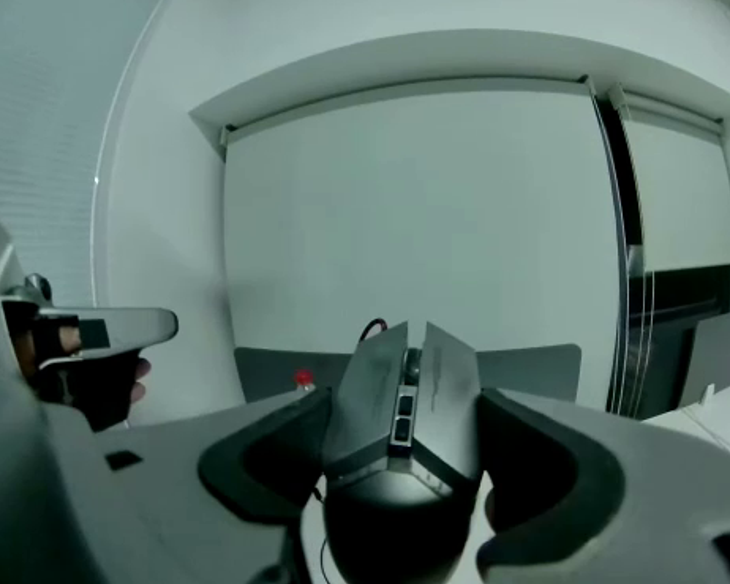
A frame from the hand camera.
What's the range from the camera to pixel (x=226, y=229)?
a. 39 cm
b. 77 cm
b
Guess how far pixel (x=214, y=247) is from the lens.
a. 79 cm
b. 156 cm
a
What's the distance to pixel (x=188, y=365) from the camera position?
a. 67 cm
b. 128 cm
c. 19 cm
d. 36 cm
a
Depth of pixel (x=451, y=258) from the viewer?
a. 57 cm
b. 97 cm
a
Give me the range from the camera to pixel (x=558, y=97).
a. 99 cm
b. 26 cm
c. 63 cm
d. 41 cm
d
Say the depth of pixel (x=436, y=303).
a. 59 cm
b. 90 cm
a
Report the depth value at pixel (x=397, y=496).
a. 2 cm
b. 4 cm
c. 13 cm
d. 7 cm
d
